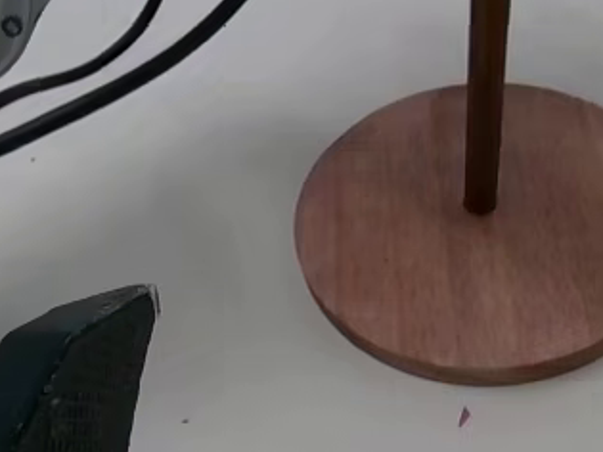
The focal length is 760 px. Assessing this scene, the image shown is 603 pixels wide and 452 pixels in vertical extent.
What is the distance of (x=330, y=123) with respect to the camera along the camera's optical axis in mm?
336

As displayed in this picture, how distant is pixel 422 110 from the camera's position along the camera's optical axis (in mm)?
314

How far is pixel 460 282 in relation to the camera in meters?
0.255

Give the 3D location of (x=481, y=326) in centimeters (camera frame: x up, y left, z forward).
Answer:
(-3.3, -5.9, 24.3)

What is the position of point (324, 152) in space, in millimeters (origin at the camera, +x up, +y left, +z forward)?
(32, -10, 326)

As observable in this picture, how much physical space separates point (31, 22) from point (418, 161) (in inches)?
5.84

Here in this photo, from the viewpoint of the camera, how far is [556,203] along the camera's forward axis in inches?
10.58

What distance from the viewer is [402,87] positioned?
0.343 meters

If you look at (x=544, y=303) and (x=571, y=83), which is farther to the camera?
(x=571, y=83)

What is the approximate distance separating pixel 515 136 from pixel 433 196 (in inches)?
1.72

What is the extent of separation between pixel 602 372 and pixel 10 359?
207mm

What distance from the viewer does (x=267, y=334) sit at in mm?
271

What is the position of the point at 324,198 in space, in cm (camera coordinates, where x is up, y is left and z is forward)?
(1.1, -0.9, 29.2)

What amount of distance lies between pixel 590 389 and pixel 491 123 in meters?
0.091

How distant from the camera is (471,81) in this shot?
0.240 m

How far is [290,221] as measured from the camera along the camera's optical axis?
304 mm

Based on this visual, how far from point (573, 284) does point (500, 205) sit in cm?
4.2

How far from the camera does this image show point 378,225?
0.279 m

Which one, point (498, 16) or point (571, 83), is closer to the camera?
point (498, 16)
